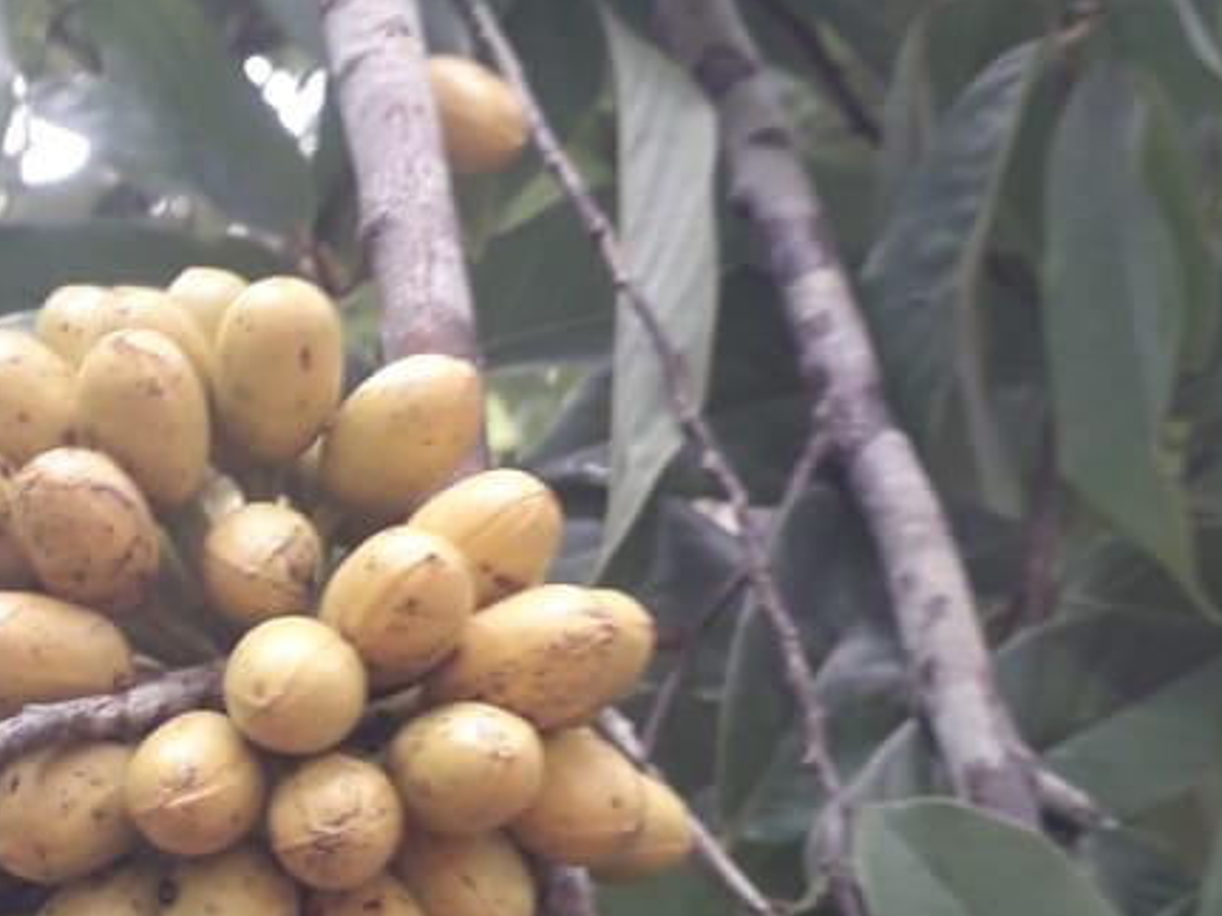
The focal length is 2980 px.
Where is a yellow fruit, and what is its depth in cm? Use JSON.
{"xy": [548, 653], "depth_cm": 36.4}
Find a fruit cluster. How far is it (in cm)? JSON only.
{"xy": [256, 812], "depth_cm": 36.3}
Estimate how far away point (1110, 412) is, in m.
0.467
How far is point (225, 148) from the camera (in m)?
0.515
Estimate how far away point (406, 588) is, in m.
0.361
